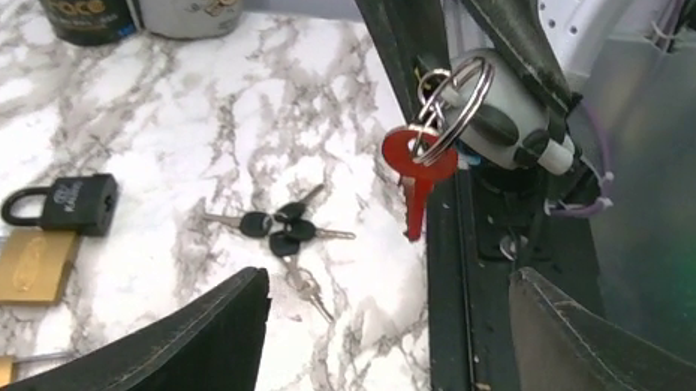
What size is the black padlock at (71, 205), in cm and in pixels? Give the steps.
Real size ≈ 9.3 cm
Edge pixels: (2, 205), (116, 205)
Size in pixels = 116 − 2 = 114 px
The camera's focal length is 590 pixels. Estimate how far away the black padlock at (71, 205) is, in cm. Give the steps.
Distance = focal length × real size / size in pixels = 590 × 9.3 / 114 = 48.1 cm
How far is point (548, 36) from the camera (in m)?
0.460
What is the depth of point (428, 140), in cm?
12.3
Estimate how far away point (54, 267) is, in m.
0.462
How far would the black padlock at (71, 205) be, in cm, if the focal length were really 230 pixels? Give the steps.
Distance = focal length × real size / size in pixels = 230 × 9.3 / 114 = 18.8 cm
